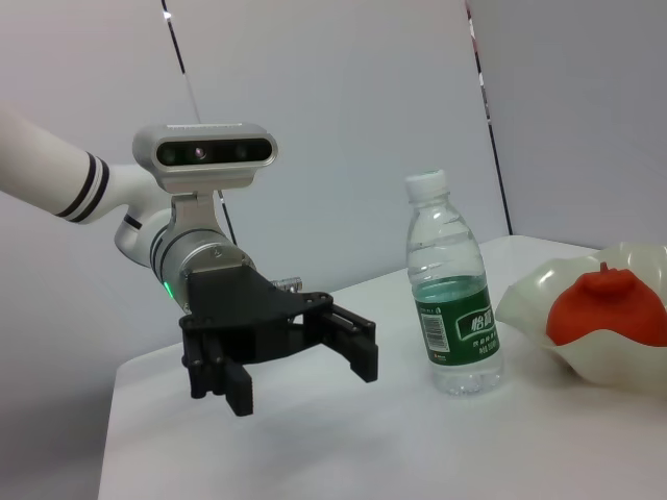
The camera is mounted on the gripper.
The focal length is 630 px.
### Distance between the spot at pixel <39, 291> and the smooth grey-white wall near <344, 114> please
[cm]
46.1 cm

### If I'm looking through this camera, how far away is the spot at pixel <650, 280>, in cm?
57.0 cm

### How far apart are the spot at pixel <203, 208> and the spot at pixel <201, 22> in real space, point to point, in cm?
43.6 cm

### The spot at pixel <203, 208> or the smooth grey-white wall near <344, 114>, which one's closer?
the spot at pixel <203, 208>

